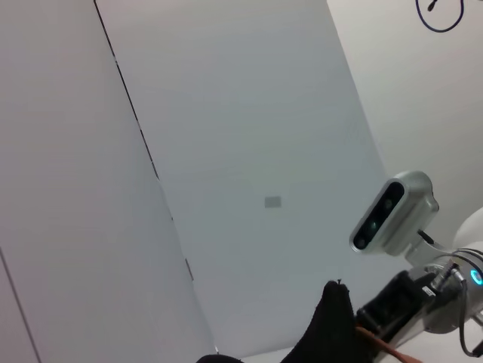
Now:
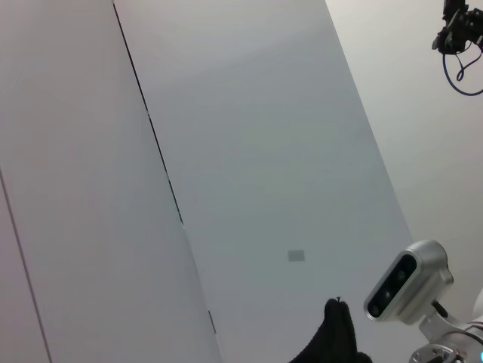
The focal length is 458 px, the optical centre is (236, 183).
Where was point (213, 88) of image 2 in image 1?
[184, 30]
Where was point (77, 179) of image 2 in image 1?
[42, 129]
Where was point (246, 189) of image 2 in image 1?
[221, 137]
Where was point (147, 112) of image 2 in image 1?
[114, 58]
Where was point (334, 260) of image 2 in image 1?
[311, 206]
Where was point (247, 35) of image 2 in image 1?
out of view
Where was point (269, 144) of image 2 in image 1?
[243, 89]
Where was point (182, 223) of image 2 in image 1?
[157, 177]
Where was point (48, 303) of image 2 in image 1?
[20, 259]
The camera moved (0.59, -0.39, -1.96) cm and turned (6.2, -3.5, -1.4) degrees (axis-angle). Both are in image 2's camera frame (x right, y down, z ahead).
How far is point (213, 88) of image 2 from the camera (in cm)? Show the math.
Match in image 1: (184, 30)
Lens distortion: small
Without the rotation = (184, 30) rotated by (-6.2, 3.5, 1.4) degrees = (216, 83)
Disparity in y = 83 - 88 = -5 px, too small to triangulate
Depth ~ 92.2 cm
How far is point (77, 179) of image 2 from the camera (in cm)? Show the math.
Match in image 1: (42, 129)
Lens distortion: small
Without the rotation = (42, 129) rotated by (-6.2, 3.5, 1.4) degrees = (76, 175)
Disparity in y = 175 - 179 = -4 px, too small to triangulate
Depth ~ 68.6 cm
